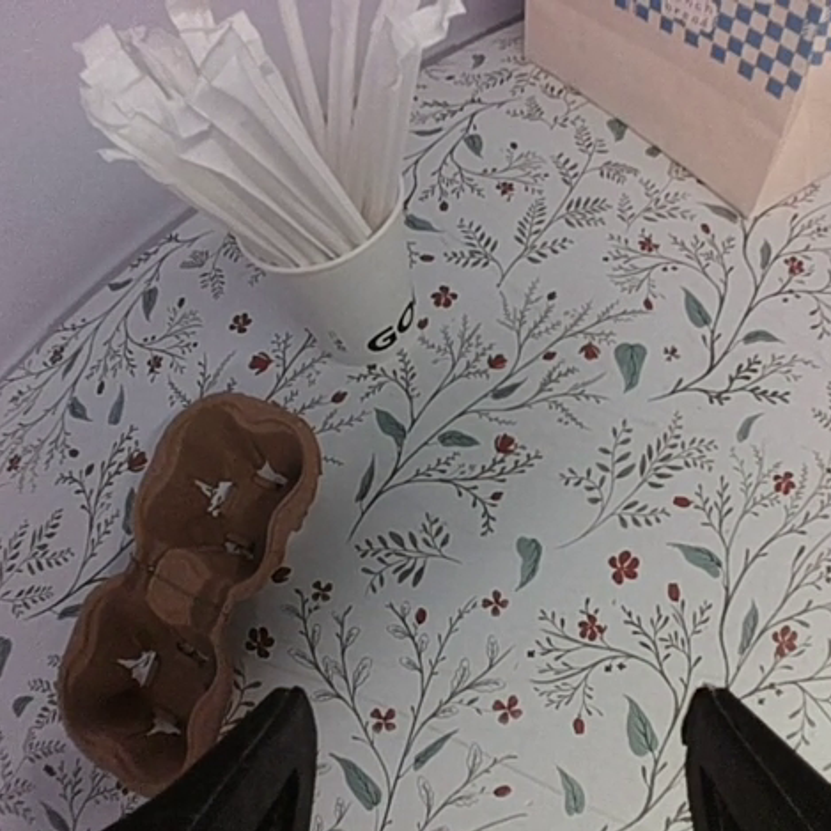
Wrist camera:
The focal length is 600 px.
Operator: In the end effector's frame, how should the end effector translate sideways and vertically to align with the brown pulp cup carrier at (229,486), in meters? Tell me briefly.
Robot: Shift 0.159 meters to the left and 0.092 meters down.
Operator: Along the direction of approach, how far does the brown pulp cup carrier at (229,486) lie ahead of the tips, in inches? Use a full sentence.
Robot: Counting only the direction the gripper points, the brown pulp cup carrier at (229,486) is ahead of the jaw tips by 8.6 inches.
